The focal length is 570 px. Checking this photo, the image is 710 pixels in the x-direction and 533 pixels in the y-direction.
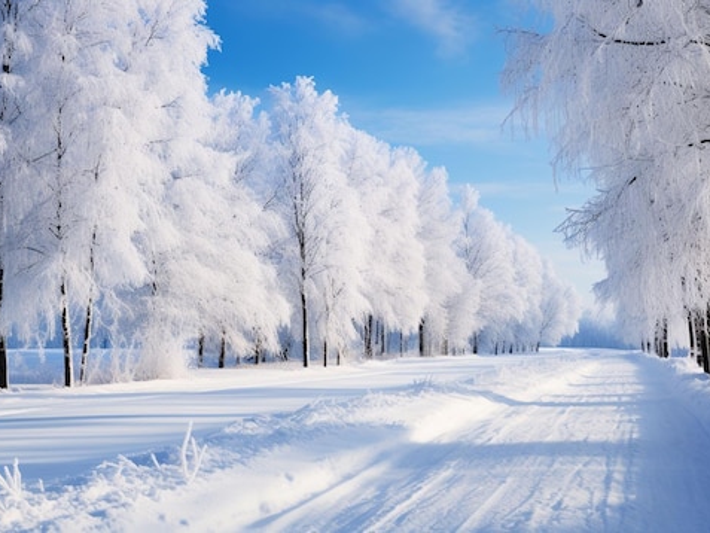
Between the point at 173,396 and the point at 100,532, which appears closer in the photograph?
the point at 100,532

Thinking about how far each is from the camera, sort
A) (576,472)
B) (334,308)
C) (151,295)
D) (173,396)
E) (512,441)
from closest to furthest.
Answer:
(576,472) → (512,441) → (173,396) → (151,295) → (334,308)

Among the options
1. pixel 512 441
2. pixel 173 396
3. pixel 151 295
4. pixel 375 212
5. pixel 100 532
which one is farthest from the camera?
pixel 375 212

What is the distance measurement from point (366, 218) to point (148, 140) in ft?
53.7

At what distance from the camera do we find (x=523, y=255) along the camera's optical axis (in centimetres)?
6346

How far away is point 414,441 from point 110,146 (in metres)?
10.7

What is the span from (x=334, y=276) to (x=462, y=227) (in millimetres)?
24582

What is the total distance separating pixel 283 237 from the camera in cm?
2696

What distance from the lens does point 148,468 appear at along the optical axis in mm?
5187

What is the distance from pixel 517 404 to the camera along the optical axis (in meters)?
11.6

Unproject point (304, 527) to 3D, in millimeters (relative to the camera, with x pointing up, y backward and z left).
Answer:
(-1940, -4292, 370)

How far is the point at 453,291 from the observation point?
1640 inches

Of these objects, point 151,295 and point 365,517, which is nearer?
point 365,517

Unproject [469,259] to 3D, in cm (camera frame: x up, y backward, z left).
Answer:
(58, -4925, -1002)

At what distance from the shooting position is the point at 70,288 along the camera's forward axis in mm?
14313

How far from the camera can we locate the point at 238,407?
436 inches

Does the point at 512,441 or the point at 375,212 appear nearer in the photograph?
the point at 512,441

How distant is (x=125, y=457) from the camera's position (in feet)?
18.4

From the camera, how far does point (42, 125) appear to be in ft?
46.7

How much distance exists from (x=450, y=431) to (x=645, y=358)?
39.7 m

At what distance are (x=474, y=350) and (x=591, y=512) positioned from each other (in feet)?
190

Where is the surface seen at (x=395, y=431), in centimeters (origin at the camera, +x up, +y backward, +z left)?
(-219, -758, -54)

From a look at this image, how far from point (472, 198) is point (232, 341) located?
30.4 m
